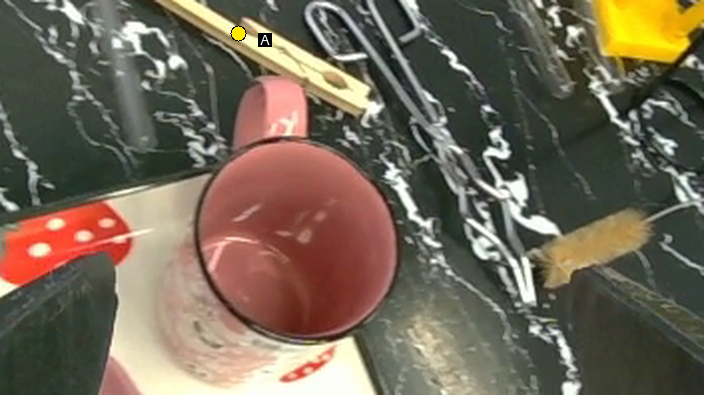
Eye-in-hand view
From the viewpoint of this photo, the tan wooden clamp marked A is 46.9 cm away.
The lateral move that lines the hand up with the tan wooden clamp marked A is 7.1 cm to the left.
